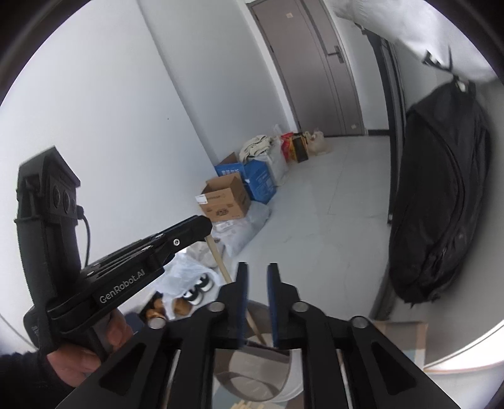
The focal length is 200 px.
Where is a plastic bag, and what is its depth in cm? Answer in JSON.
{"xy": [235, 233], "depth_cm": 110.0}
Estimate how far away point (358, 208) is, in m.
1.055
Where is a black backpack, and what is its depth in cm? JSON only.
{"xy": [424, 239], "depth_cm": 22.1}
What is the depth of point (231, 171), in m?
1.264
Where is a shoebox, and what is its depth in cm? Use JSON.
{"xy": [260, 185], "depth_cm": 133.2}
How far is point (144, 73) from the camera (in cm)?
75.1
